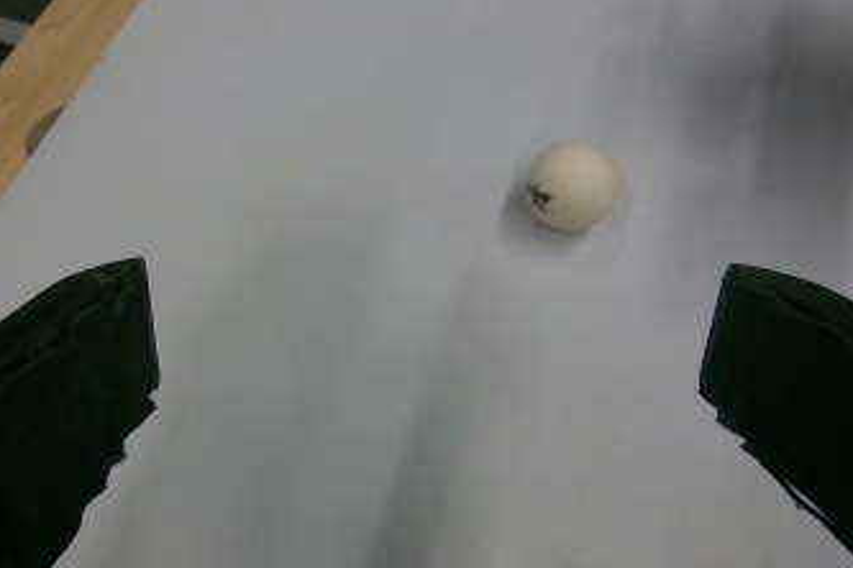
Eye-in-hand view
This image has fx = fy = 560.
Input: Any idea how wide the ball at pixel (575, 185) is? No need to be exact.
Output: approx. 4 centimeters
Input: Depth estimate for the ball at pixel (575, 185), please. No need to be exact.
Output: approx. 23 centimeters
